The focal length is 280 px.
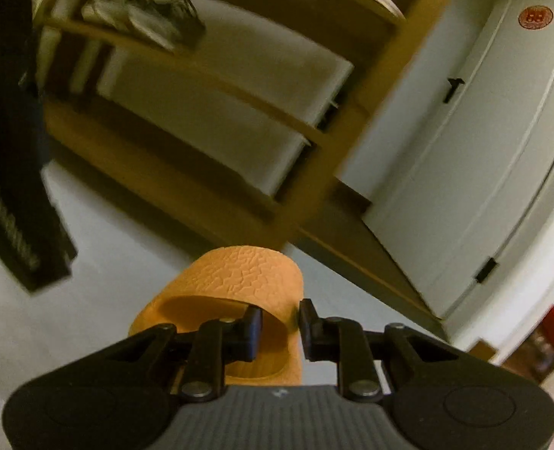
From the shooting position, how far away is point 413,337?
0.078 metres

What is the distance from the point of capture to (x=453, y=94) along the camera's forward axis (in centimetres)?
119.3

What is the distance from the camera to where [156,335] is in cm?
8.1

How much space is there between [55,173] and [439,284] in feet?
4.085

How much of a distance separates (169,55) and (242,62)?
0.370 m

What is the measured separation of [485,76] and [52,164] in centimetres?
172.8

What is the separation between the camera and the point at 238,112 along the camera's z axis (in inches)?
27.03

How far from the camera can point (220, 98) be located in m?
0.681

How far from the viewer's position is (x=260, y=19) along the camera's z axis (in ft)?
1.961

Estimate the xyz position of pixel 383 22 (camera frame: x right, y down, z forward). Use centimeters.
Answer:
(13.5, -26.5, 28.3)

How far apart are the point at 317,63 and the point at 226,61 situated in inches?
9.26

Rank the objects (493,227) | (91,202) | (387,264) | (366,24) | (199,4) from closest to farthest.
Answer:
(366,24) → (91,202) → (199,4) → (493,227) → (387,264)

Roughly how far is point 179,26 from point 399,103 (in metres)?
1.484

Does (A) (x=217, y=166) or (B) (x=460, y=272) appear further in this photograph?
(B) (x=460, y=272)

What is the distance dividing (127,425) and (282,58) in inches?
29.42

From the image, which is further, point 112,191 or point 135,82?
point 135,82

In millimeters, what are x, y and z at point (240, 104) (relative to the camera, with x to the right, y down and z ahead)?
(-93, -306, 680)

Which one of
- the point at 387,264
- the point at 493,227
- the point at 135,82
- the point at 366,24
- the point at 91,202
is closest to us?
the point at 366,24

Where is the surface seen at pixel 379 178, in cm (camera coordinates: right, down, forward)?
(63.1, -29.4, 166.9)

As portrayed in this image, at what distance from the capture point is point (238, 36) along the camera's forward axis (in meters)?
0.624

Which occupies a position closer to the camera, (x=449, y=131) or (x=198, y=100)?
(x=198, y=100)

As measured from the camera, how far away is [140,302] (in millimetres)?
352

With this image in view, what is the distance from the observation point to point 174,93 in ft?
2.282
